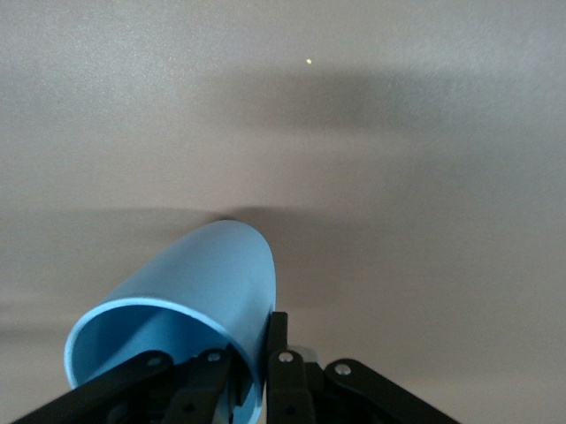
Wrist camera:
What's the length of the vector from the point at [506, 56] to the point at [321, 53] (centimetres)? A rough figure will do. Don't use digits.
Eleven centimetres.
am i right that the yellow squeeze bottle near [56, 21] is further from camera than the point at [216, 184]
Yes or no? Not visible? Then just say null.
null
